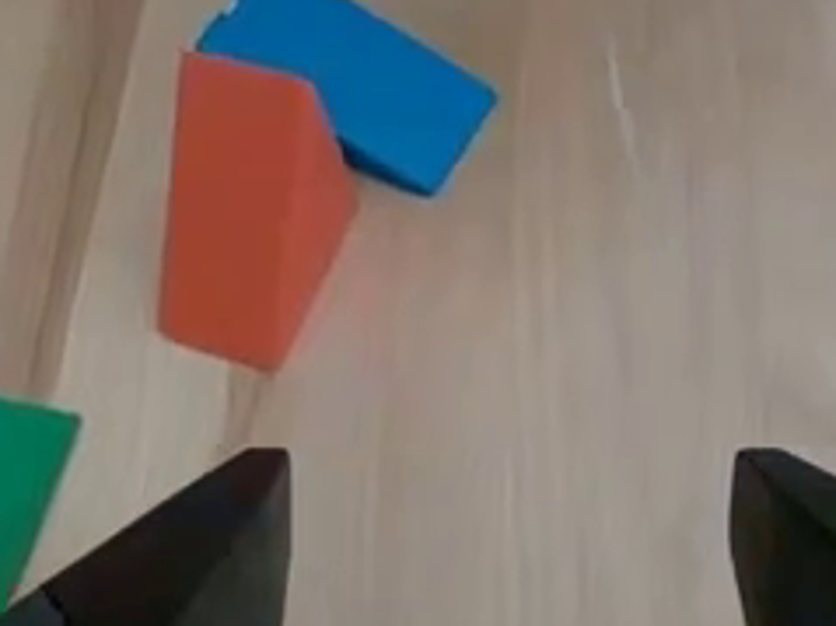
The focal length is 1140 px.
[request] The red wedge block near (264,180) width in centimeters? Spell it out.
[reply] four centimetres
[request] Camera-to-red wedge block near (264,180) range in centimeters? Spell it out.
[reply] twenty-one centimetres
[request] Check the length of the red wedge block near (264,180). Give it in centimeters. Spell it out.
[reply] six centimetres
